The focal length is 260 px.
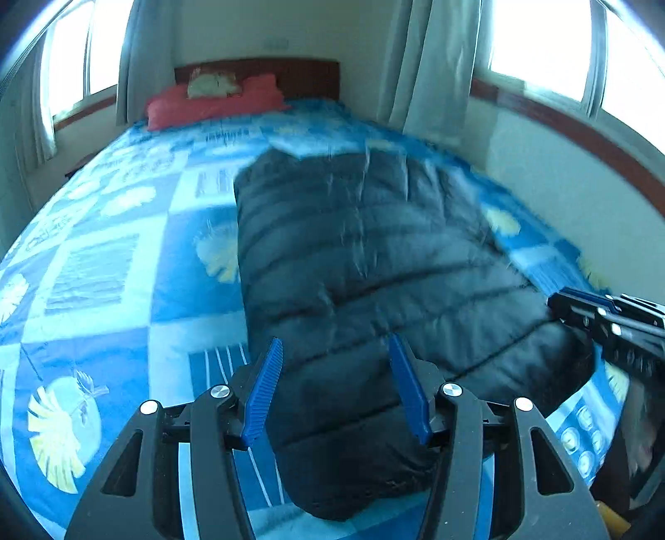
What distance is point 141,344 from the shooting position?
0.176 meters

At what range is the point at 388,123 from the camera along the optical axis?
882mm

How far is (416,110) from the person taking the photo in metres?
0.652

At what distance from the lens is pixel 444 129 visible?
2.089 ft

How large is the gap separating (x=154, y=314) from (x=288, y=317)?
14.9 centimetres

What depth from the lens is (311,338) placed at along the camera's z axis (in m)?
0.162

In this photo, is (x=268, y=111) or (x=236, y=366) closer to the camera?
(x=236, y=366)

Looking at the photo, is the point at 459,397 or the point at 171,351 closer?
the point at 459,397

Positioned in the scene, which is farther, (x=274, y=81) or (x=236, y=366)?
(x=274, y=81)

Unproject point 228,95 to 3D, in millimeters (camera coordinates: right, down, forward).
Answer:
(-557, -930, 965)

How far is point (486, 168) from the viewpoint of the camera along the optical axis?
649 millimetres

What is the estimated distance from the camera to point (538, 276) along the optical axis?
0.328 m

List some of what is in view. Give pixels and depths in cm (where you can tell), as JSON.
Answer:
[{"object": "blue patterned bedspread", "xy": [104, 270]}, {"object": "wooden headboard", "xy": [291, 75], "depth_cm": 121.5}, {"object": "red pillow", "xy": [212, 104], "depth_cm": 93.1}, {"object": "pale wall", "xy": [561, 187]}, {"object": "black quilted puffer jacket", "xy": [366, 258]}]

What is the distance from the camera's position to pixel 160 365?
6.62 inches

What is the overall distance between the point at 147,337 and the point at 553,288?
55.1cm

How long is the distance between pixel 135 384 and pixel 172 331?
0.063 metres

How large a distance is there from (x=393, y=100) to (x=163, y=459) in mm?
1104

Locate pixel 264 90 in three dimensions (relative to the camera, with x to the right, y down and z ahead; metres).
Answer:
(-0.390, -1.007, 1.058)
